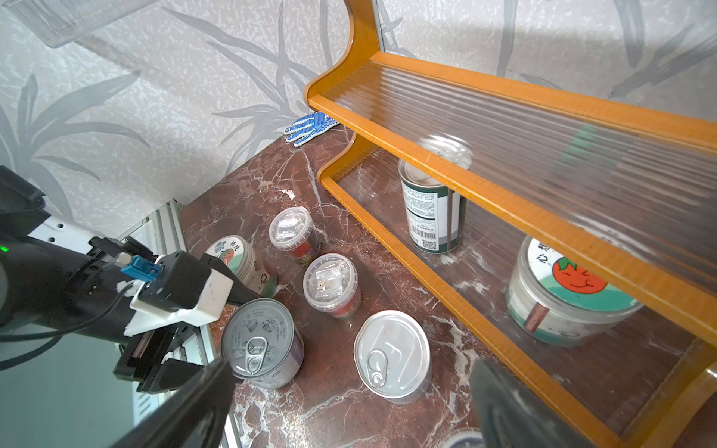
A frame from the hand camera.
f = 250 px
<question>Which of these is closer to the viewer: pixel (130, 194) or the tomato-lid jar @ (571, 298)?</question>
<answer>Going with the tomato-lid jar @ (571, 298).</answer>
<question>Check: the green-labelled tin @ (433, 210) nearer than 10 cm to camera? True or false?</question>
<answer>False</answer>
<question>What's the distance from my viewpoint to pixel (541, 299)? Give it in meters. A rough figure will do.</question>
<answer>The camera is 0.21 m from pixel (541, 299).</answer>
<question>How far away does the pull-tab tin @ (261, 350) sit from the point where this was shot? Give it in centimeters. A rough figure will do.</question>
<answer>I'd say 27 cm.</answer>
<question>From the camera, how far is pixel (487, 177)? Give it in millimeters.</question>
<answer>It's 217 mm away.</answer>
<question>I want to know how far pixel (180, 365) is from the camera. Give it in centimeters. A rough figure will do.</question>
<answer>Maybe 22 cm.</answer>
